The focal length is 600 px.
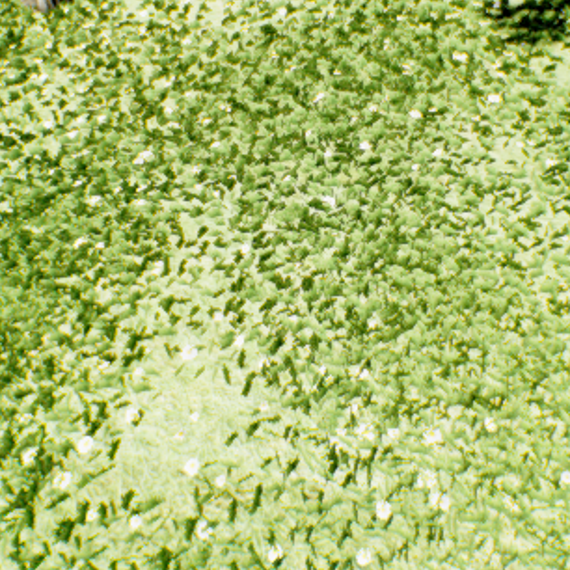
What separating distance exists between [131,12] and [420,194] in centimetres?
420

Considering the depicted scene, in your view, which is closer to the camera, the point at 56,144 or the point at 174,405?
the point at 174,405

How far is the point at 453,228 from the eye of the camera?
375cm

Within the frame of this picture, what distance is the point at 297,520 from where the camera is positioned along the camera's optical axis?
2.99 m

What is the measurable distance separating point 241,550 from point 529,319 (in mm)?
1881

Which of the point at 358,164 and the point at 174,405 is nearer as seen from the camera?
the point at 174,405

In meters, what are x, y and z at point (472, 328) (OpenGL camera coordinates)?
(1.05, -0.22, -3.37)

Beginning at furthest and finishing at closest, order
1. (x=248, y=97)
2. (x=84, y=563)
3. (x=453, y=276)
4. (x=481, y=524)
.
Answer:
(x=248, y=97) > (x=453, y=276) > (x=84, y=563) > (x=481, y=524)

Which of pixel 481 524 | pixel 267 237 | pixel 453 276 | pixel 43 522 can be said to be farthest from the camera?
pixel 267 237

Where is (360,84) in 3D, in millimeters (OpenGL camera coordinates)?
(631, 1672, -4709)

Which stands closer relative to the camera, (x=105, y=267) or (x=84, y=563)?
(x=84, y=563)

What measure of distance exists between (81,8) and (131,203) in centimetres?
341

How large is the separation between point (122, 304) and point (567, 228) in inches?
111

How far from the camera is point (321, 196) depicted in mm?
4170

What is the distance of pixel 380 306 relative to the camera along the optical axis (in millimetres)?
3467

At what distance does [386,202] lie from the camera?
4.02 m

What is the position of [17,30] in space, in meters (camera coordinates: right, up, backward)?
(-2.93, 2.81, -6.32)

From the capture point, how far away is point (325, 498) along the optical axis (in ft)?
10.0

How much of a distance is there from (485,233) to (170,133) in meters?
2.64

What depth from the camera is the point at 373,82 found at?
184 inches

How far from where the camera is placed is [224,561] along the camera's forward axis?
116 inches

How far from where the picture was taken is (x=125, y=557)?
305 cm

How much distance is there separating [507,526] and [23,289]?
125 inches
